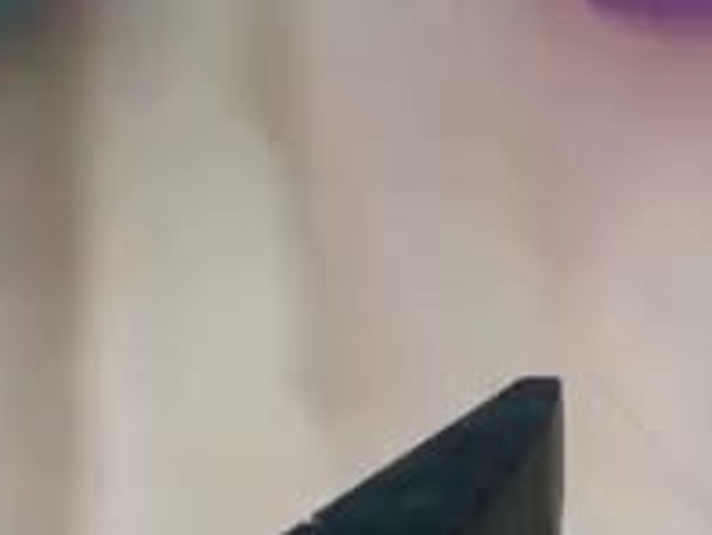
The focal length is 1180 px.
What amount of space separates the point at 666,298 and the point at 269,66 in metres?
0.10

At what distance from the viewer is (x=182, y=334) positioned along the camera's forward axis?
0.827 ft

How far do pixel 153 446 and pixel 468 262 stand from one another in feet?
0.23

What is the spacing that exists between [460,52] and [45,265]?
97 mm

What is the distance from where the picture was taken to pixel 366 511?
7.9 cm

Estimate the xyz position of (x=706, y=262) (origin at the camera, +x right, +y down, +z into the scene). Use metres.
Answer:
(0.071, -0.001, 0.234)

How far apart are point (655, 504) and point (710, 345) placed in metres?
0.03

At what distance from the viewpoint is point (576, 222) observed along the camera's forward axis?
0.801 feet

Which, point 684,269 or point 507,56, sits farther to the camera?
point 507,56

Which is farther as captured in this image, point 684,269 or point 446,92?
point 446,92

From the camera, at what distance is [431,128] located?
0.855ft

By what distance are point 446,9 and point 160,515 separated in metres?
0.12

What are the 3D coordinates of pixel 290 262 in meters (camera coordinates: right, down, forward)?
(-0.012, -0.001, 0.254)

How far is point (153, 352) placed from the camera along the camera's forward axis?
0.825ft

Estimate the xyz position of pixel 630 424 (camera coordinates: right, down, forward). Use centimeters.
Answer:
(5.3, 3.1, 22.4)

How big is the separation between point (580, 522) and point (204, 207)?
104 millimetres

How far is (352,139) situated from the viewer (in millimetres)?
263

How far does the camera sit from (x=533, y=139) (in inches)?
10.01

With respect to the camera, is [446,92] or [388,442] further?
[446,92]

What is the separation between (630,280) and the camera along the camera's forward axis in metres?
0.24

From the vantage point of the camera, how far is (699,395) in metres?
0.22
